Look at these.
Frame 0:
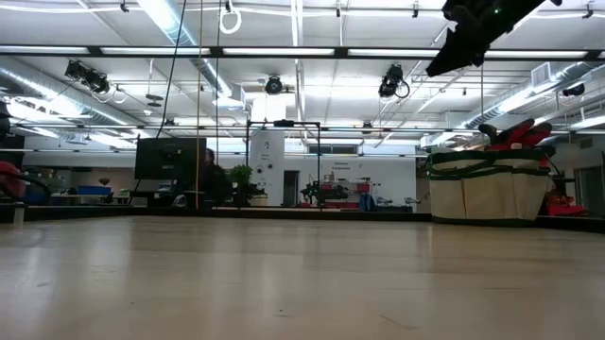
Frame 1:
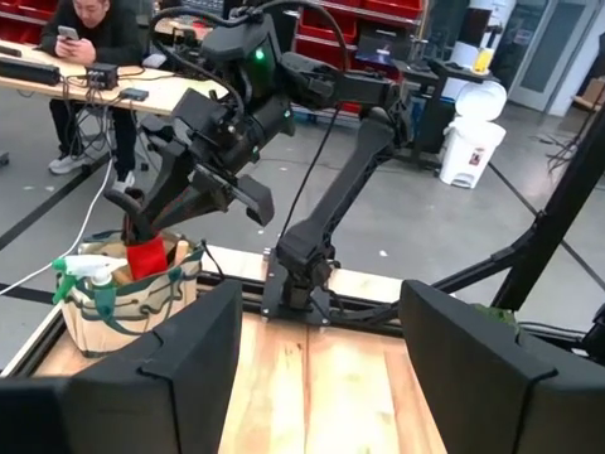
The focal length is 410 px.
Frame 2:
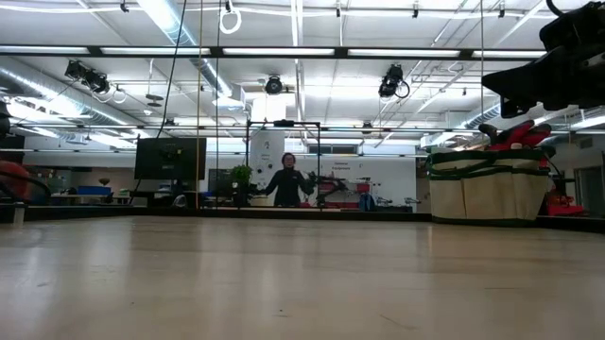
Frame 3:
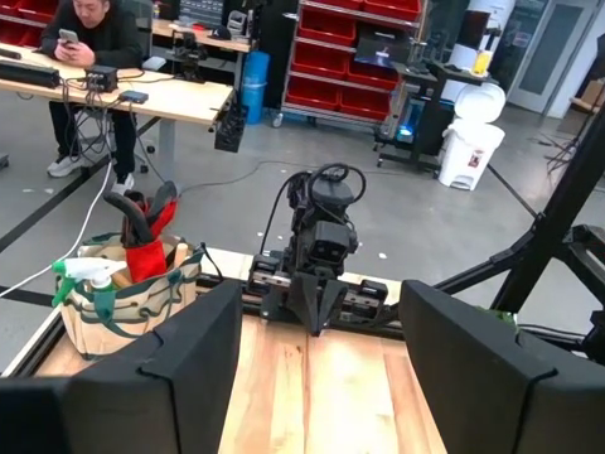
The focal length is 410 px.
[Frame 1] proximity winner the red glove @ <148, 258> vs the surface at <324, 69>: surface at <324, 69>
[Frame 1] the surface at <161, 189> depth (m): 0.45
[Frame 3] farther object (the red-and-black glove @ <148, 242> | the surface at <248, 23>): surface at <248, 23>
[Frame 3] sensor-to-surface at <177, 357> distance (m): 0.07
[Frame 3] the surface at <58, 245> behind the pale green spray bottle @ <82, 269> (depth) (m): 1.57
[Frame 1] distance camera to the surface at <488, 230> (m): 3.29
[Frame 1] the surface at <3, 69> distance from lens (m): 1.79
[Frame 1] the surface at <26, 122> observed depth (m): 3.28
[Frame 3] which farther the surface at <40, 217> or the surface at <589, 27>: surface at <589, 27>
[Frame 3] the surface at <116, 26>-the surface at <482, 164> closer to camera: surface at <116, 26>
